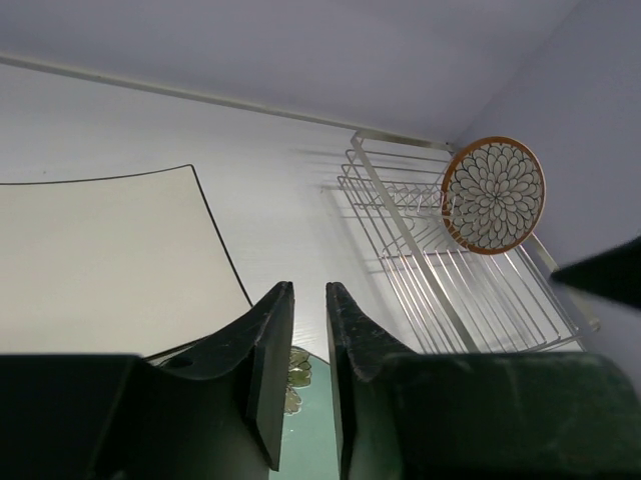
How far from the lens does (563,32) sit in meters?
0.81

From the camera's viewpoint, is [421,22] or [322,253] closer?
[322,253]

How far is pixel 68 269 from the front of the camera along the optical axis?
37.1 cm

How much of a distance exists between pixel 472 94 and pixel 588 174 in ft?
1.02

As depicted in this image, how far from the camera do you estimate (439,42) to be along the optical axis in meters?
0.76

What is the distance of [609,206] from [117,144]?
85.9cm

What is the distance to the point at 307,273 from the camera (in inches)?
21.31

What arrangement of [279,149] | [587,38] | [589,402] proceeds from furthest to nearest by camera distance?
[587,38] > [279,149] > [589,402]

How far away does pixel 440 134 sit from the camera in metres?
1.00

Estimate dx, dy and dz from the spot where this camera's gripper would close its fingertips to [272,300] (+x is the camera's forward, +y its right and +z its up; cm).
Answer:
(-3.0, -0.9, 0.0)

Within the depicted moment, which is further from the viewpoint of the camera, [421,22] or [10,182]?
[421,22]

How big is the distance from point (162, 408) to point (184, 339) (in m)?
0.36

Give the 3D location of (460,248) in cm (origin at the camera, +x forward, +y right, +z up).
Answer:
(75.7, 26.5, -0.6)

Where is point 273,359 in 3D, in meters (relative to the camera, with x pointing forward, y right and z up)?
(0.091, -0.011, -0.026)

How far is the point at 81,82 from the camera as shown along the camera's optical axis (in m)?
0.57

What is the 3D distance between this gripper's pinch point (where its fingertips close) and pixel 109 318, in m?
0.29

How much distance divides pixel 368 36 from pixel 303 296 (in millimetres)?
493

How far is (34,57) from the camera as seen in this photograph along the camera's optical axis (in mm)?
548

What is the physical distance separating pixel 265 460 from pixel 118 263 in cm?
36.4

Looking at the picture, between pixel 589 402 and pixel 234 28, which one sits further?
pixel 234 28

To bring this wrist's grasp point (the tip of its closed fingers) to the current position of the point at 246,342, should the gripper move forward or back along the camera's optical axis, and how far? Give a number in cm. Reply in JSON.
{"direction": "back", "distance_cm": 6.3}

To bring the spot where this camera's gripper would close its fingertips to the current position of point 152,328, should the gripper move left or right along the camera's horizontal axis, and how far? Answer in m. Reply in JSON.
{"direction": "left", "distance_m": 0.155}

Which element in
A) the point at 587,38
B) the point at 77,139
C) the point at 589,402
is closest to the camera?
the point at 589,402

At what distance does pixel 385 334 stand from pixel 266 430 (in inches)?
1.32

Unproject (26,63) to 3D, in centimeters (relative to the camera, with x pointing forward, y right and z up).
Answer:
(53.8, -41.2, 25.3)

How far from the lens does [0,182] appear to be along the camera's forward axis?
0.42 meters

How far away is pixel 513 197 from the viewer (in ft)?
2.06
